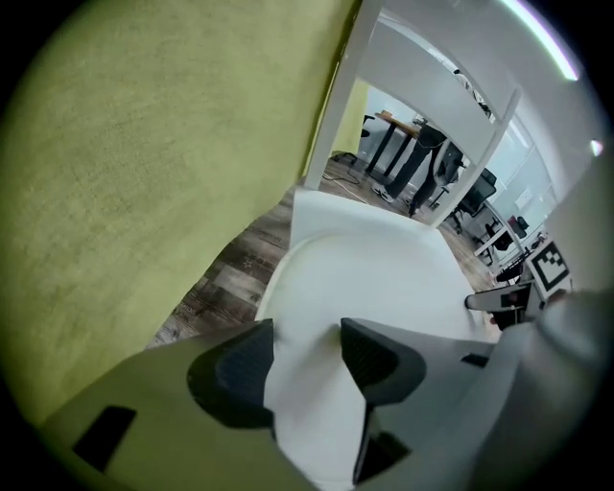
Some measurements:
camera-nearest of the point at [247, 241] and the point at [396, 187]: The point at [247, 241].
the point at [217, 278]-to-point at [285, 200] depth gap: 378 millimeters.
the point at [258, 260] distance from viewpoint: 635 millimeters.
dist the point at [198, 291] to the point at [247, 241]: 314 millimeters.
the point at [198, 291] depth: 481 millimeters.
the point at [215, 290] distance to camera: 507 millimeters.
